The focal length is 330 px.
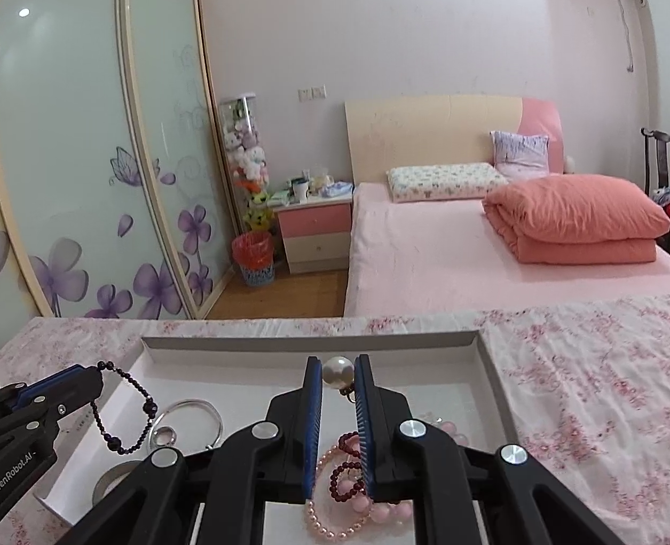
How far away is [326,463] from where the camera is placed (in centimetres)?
19.0

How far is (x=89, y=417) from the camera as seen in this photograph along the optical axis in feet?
0.674

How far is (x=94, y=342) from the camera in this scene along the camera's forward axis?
359mm

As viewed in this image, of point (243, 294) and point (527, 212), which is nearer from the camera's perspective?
point (527, 212)

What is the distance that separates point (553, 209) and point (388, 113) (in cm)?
131.2

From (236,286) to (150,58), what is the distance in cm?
149.4

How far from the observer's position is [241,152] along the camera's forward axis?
1.919 meters

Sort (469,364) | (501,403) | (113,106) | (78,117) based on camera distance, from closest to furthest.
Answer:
(501,403) → (469,364) → (78,117) → (113,106)

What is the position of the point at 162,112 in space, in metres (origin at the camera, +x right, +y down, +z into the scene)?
(-0.913, -0.852, 1.421)

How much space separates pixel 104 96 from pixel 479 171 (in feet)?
6.481

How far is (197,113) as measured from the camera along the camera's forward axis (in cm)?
179.0

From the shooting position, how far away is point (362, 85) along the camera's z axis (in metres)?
1.858

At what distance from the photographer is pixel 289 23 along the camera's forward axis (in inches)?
66.48

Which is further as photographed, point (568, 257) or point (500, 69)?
point (500, 69)

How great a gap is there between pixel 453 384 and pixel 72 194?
1.310 metres

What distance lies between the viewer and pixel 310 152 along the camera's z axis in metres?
2.086

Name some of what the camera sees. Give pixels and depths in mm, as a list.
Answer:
- tray [491,364]: 214 mm
- flowered cloth [606,396]: 186 mm

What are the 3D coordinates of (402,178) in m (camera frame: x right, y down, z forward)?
(0.371, -0.524, 1.754)
